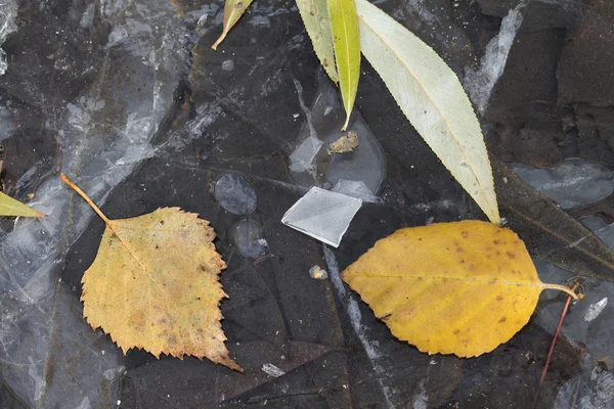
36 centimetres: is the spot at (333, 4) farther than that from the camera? No
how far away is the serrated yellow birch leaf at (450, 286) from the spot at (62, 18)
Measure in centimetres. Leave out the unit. 12.8
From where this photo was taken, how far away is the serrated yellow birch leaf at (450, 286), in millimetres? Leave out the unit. 234
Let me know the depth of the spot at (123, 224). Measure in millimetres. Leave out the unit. 243
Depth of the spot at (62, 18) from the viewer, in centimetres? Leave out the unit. 25.3
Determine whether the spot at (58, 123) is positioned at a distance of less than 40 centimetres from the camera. Yes
